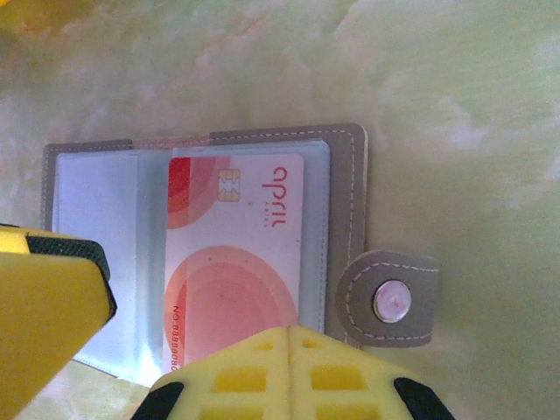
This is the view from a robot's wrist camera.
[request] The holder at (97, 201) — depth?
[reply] It's roughly 5.8 in from the lens.
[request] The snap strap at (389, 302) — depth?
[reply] It's roughly 3.0 in from the lens.
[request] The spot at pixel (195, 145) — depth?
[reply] It's roughly 5.1 in from the lens.
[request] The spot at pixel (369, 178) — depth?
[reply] It's roughly 4.2 in from the lens.
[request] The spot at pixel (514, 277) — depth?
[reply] It's roughly 3.6 in from the lens.
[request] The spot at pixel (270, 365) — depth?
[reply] It's roughly 2.8 in from the lens.
